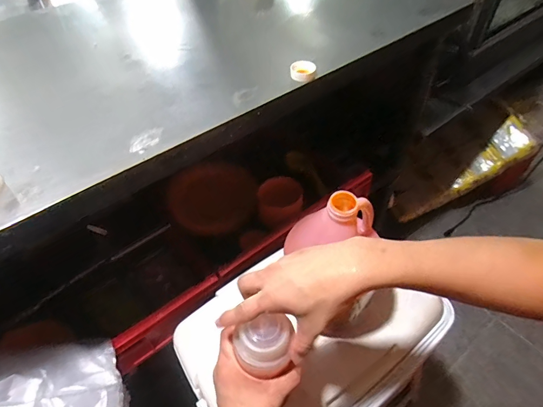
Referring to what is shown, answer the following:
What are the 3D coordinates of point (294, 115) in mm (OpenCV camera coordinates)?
(67, -263, 1115)

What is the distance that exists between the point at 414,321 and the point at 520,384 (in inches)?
38.50

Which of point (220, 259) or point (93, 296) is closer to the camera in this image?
point (93, 296)

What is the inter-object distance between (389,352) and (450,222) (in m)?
1.25

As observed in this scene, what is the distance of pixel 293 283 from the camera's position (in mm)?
345

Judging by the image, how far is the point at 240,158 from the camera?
1128 millimetres

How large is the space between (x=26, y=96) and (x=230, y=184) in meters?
1.52

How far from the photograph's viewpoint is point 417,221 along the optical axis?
1701mm

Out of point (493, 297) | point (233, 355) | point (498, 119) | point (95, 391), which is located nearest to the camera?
point (493, 297)

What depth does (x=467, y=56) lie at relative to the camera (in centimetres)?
106.3

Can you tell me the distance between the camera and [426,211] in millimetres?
1648

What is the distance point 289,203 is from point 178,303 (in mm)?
339

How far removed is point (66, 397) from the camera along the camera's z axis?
539 millimetres

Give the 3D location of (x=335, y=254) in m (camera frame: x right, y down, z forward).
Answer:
(0.059, 0.047, 0.345)

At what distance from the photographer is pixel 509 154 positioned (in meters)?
1.59

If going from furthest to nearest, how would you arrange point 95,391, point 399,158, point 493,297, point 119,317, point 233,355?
point 399,158, point 119,317, point 95,391, point 233,355, point 493,297

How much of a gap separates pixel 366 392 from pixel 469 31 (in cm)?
93.7

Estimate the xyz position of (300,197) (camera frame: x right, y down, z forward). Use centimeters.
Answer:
(6.8, -1.5, 89.0)

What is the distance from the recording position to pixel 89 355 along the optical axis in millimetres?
644

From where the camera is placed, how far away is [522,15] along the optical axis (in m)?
1.22

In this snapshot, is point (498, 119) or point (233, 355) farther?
point (498, 119)

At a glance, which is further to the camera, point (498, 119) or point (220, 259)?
point (498, 119)

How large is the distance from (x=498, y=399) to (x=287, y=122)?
1.19 meters
